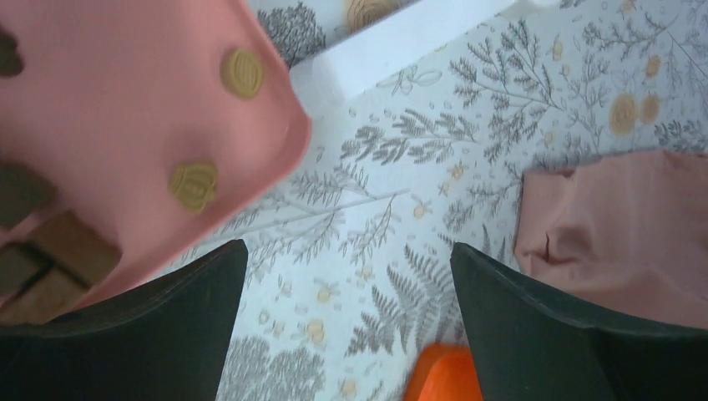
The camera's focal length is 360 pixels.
I'd like to know the distance between the surface at [153, 230] and the surface at [219, 112].
(1) 1.6cm
(2) 7.1cm
(3) 3.4cm
(4) 0.8cm
2
Tell me the distance from the viewpoint to the surface at [106, 31].
(1) 40.5cm
(2) 10.5cm
(3) 25.8cm
(4) 16.4cm
4
Distance of the surface at [153, 230] from the lens?
(1) 18.8cm
(2) 12.0cm
1
How far does the surface at [219, 112] lie from the point of view of this shot?
(1) 26.7cm
(2) 19.0cm
(3) 13.5cm
(4) 37.5cm
2
depth of the surface at [613, 22]
(1) 45.4cm
(2) 30.3cm
2
